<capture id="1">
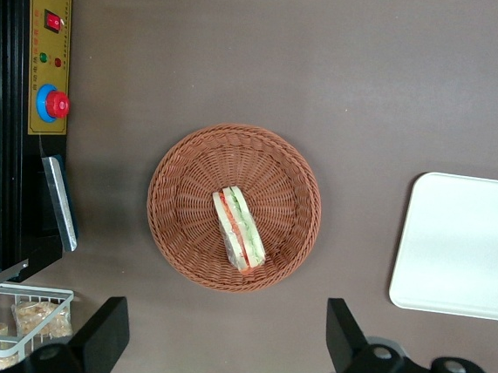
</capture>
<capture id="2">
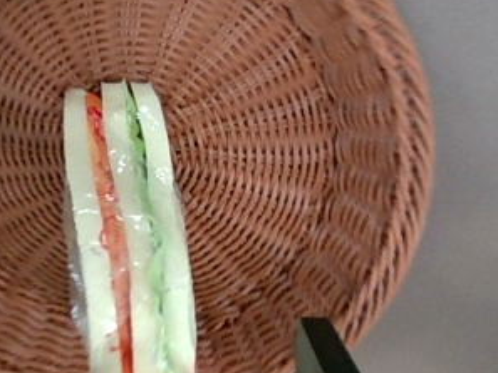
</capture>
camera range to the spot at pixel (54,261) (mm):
376
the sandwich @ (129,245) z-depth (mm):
289
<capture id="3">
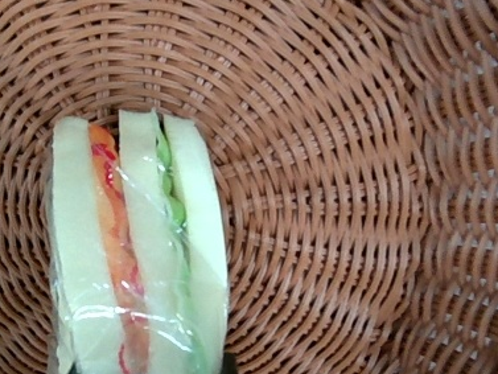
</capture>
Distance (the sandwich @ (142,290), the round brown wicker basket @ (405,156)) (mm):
110
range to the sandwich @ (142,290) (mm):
138
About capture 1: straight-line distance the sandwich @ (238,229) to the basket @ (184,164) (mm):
153
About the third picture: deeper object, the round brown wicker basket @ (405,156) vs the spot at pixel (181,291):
round brown wicker basket @ (405,156)
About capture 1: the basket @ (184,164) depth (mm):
593
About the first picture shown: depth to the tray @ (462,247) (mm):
610
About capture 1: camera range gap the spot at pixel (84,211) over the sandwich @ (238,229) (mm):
100
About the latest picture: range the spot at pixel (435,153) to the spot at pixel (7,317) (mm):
182
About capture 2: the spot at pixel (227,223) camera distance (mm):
371
